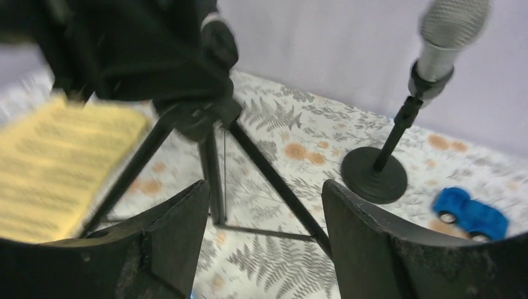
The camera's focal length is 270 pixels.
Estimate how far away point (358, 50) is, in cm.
51.2
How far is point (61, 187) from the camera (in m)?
0.41
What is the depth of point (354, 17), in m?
0.48
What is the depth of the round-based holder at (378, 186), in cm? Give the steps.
Real size ~ 11.0 cm
Edge pixels: (343, 159), (404, 191)
Size in the image = sqrt((404 - 343)**2 + (191 - 159)**2) = 69 px
Depth = focal length * real size / size in the image = 270 * 11.0 / 69 = 43.0 cm
